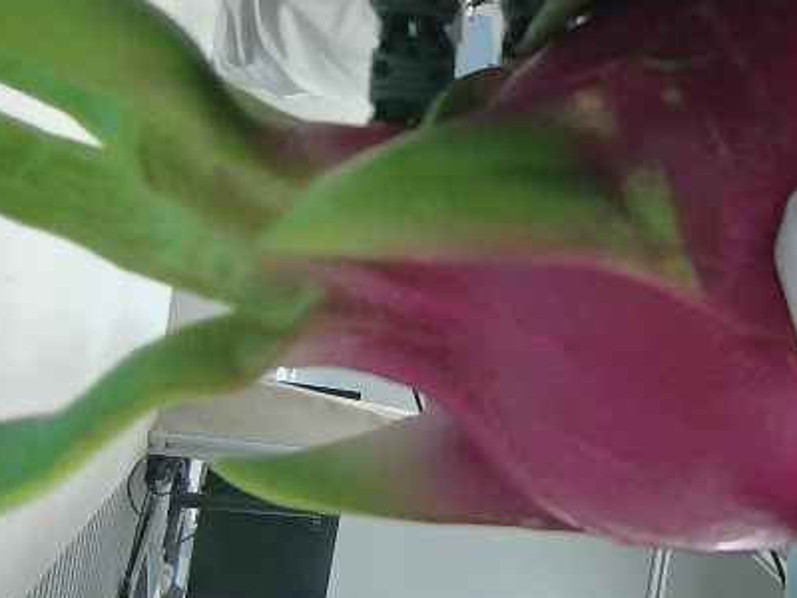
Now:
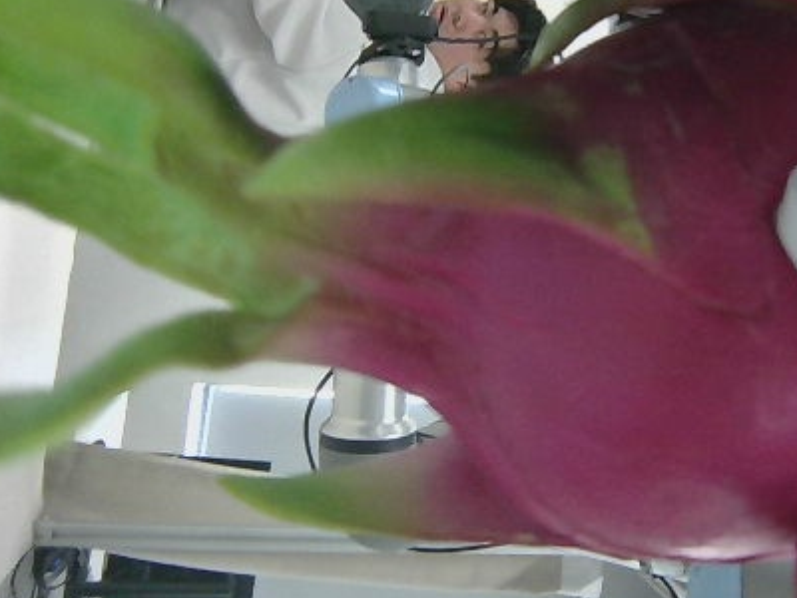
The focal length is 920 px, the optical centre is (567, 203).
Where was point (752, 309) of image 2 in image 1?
moved
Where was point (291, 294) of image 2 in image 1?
moved
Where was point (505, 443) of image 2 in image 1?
moved
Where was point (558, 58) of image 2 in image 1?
moved
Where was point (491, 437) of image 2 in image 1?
moved
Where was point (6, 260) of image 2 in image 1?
hidden
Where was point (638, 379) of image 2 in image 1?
moved
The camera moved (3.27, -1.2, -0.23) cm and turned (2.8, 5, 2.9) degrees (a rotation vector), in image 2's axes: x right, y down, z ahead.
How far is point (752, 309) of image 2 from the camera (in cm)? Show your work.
Same point in image 1: it moved, so can't triangulate
Depth ≈ 11.1 cm
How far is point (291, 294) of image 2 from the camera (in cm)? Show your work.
Same point in image 1: it moved, so can't triangulate
Depth ≈ 13.2 cm
